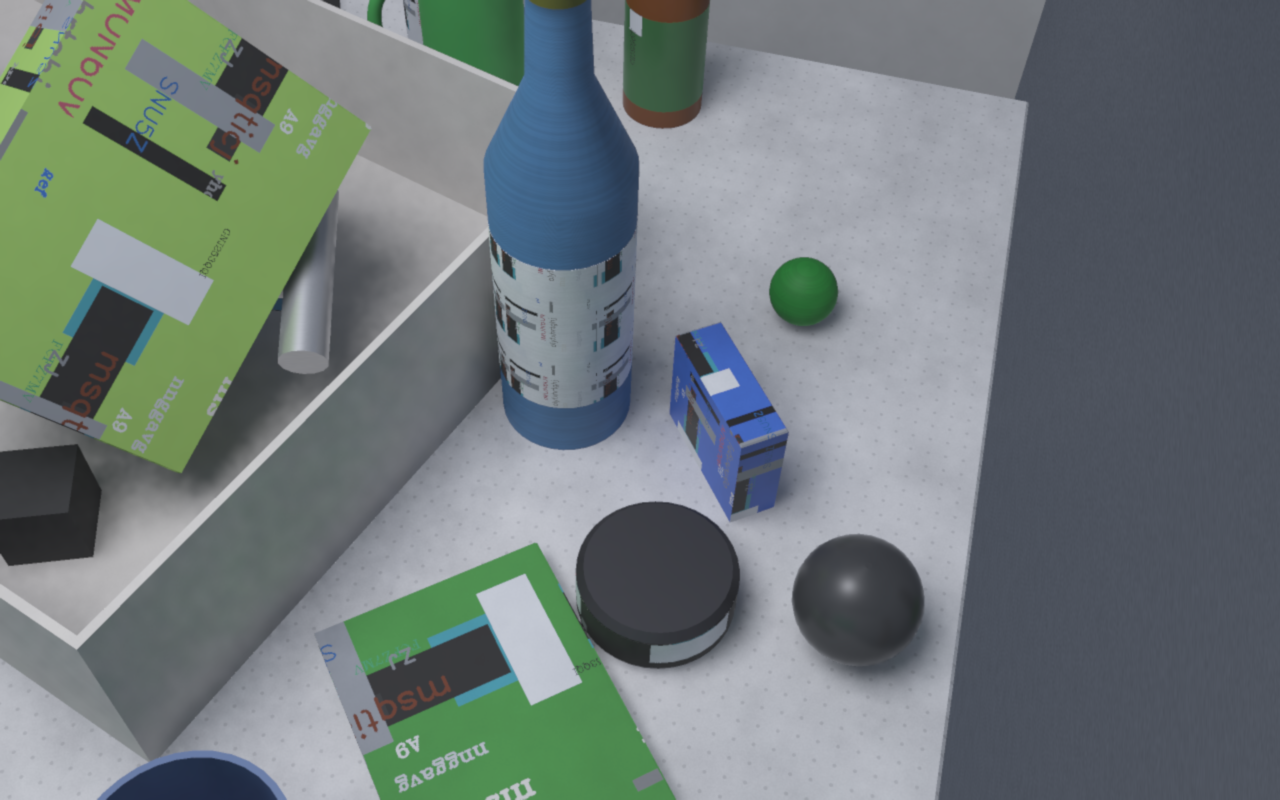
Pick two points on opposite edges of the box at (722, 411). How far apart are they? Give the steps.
Actual size ≈ 10.9 cm
Edges: (679, 334), (774, 504)
Size in pixels = √((774 - 679)² + (504 - 334)²) = 195 px
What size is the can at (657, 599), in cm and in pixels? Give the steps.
Actual size ≈ 8.8 cm
Edges: (657, 501), (657, 668)
Size in pixels = 668 - 501 = 167 px
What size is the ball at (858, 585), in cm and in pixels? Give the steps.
Actual size ≈ 6.4 cm
Edges: (858, 534), (858, 665)
Size in pixels = 665 - 534 = 131 px
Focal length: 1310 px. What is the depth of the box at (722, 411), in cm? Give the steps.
Distance = focal length × actual size / size in pixels = 1310 × 10.9 / 195 = 73.2 cm
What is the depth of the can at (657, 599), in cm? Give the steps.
Distance = focal length × actual size / size in pixels = 1310 × 8.8 / 167 = 69.0 cm
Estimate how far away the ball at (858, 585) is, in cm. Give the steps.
Distance = focal length × actual size / size in pixels = 1310 × 6.4 / 131 = 64.0 cm
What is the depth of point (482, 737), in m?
0.636
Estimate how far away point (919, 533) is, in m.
0.733
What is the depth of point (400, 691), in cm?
64.9
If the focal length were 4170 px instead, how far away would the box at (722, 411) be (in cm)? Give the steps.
Distance = focal length × actual size / size in pixels = 4170 × 10.9 / 195 = 233.1 cm
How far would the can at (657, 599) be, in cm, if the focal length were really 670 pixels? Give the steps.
Distance = focal length × actual size / size in pixels = 670 × 8.8 / 167 = 35.3 cm
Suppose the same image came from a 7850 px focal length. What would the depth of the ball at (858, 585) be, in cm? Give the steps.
Distance = focal length × actual size / size in pixels = 7850 × 6.4 / 131 = 383.5 cm
